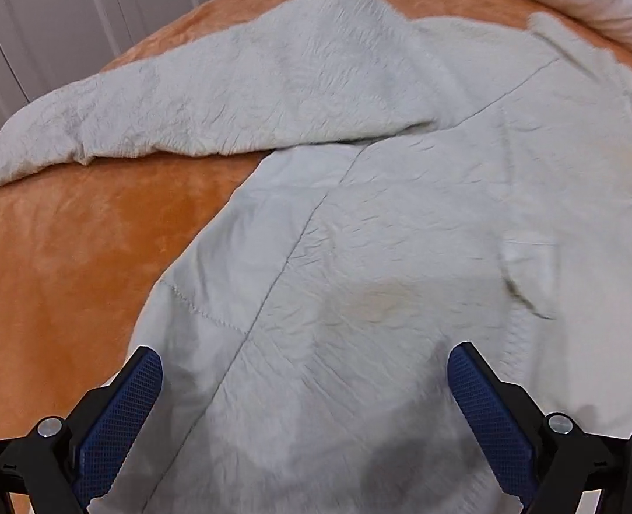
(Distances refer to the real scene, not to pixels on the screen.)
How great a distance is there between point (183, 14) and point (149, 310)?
1.378 m

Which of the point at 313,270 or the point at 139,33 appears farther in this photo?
the point at 139,33

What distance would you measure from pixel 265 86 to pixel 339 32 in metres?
0.080

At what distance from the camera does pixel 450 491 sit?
0.319 ft

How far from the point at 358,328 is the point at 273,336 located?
0.032m

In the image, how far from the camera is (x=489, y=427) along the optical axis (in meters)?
0.079

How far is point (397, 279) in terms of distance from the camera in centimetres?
14.3

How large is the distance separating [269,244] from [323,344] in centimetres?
4.9

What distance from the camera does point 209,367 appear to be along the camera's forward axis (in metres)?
0.123

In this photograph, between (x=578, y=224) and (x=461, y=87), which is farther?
(x=461, y=87)

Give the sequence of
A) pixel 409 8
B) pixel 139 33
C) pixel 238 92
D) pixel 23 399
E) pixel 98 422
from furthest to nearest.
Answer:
pixel 139 33 > pixel 409 8 > pixel 238 92 > pixel 23 399 > pixel 98 422

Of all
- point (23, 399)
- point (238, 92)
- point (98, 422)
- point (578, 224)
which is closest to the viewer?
point (98, 422)

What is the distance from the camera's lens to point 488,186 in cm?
17.3

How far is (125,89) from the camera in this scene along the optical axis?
229 millimetres

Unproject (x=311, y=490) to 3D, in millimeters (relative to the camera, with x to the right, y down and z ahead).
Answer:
(-1, 76, 100)

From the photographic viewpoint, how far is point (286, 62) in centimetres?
23.8

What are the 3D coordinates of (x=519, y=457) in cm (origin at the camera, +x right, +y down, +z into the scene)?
(4.6, 4.5, 6.3)

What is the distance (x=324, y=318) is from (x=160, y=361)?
0.061m

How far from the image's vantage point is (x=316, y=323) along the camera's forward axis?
5.23 inches

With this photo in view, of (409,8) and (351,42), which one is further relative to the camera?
(409,8)

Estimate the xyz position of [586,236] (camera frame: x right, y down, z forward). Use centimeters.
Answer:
(14.7, -1.0, 15.6)

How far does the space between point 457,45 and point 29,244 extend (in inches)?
14.56

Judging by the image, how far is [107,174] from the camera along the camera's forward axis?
182 mm
